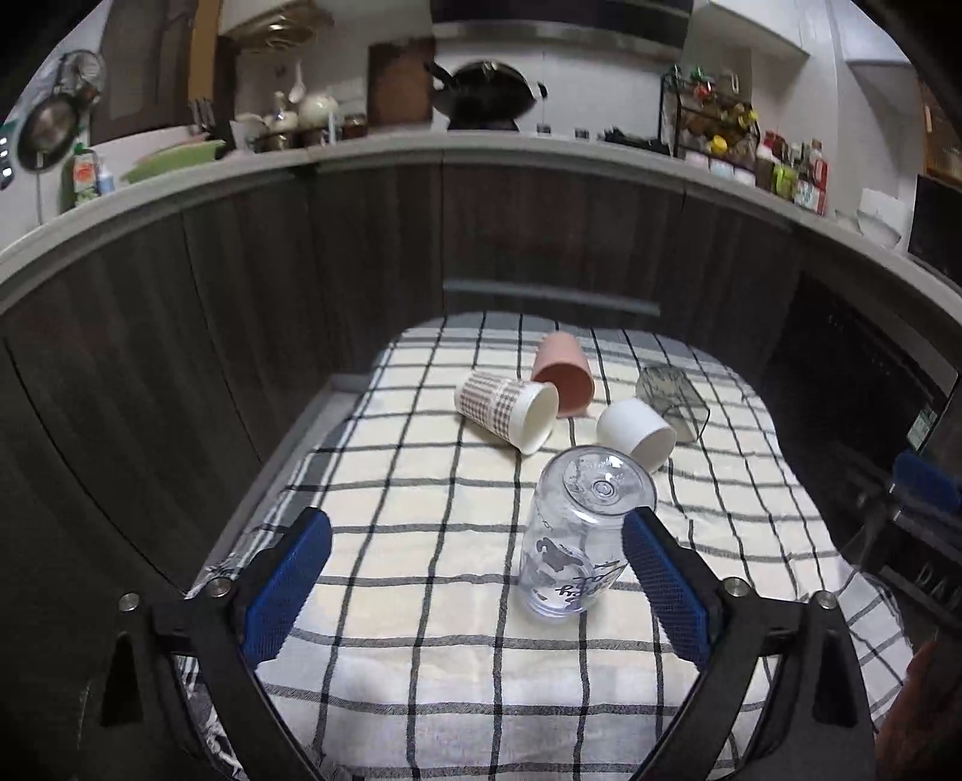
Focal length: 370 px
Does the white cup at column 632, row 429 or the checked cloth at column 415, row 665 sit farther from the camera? I'd go with the white cup.
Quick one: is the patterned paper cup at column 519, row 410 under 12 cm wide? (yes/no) yes
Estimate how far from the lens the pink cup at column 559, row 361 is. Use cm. The camera is 38.6 cm from the pink cup at column 559, row 361.
